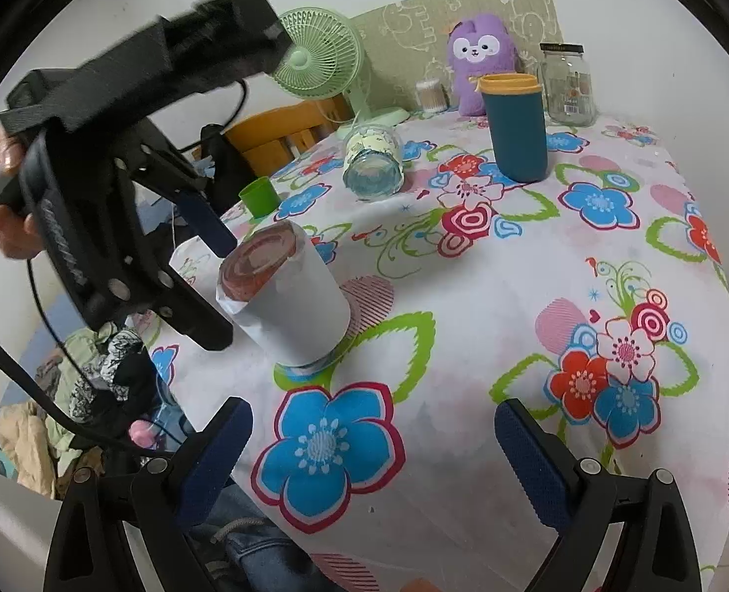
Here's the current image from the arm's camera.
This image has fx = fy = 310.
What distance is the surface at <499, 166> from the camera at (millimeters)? About 281 millimeters.
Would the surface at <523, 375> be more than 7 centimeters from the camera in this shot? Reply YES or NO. YES
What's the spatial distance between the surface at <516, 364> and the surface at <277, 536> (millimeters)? It comes to 327 millimeters.
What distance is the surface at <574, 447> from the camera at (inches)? Depth: 4.0 inches.
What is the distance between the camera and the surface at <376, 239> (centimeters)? I'd estimate 27.1 centimeters.
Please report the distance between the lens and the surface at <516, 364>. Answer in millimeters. Depth: 144 millimeters.
